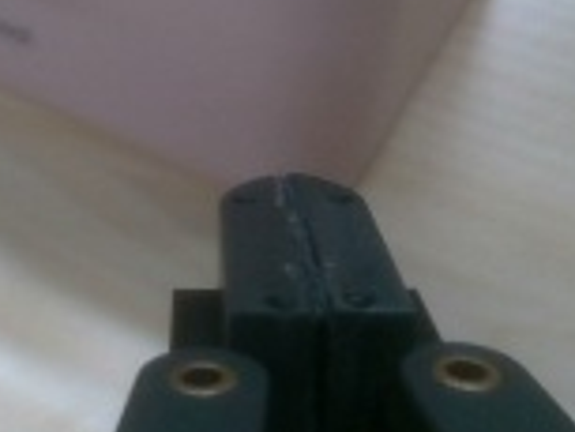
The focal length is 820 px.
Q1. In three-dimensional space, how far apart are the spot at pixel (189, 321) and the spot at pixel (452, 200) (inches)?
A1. 5.4 in

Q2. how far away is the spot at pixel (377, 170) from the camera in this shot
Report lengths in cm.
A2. 21.6 cm

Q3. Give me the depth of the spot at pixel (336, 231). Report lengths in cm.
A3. 9.4 cm

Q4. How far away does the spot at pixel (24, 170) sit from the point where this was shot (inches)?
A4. 8.4 in

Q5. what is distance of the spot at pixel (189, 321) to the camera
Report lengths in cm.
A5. 8.6 cm

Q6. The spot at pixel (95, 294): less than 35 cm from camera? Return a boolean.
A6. True

